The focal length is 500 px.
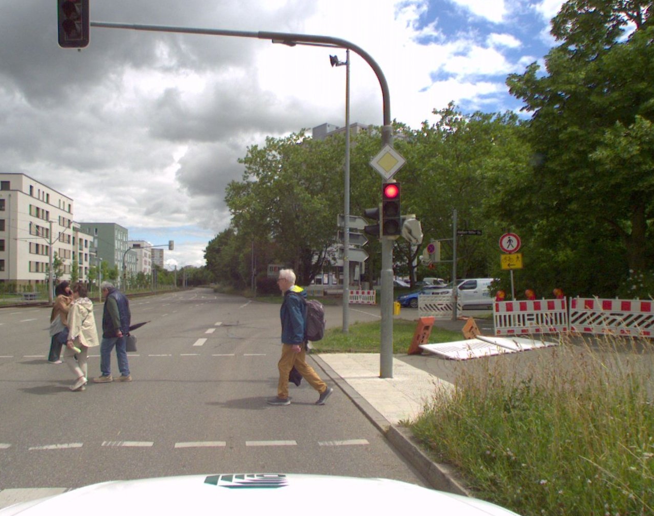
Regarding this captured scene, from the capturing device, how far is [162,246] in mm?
50736

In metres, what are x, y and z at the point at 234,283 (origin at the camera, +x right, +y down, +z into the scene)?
(-15.08, 4.00, 77.20)

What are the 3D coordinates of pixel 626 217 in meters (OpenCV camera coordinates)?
(10.49, -1.35, 20.43)

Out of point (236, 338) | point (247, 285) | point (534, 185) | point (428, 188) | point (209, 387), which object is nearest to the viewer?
point (209, 387)

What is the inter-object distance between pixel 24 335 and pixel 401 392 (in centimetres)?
1260

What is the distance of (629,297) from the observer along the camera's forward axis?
1738 centimetres

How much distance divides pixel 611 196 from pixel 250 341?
10.6m

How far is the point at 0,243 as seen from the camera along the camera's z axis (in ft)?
211

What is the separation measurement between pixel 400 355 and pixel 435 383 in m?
6.18

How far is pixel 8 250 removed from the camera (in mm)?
64385

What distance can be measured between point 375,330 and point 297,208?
32680mm

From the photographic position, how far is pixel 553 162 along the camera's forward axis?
16173mm

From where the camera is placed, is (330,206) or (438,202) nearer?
(438,202)

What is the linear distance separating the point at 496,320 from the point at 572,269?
10.9 ft

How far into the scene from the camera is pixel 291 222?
4557cm

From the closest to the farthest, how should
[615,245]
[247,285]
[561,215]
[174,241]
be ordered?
[561,215] < [615,245] < [174,241] < [247,285]

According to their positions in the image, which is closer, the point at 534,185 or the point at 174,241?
the point at 534,185

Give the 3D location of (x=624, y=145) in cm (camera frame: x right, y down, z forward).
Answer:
(702, -265, 1390)

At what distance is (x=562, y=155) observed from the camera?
16125 millimetres

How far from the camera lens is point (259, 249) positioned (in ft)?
192

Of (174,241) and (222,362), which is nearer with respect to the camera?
(222,362)

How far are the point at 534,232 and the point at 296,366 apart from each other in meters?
17.6

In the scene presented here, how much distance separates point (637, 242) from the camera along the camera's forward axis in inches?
678
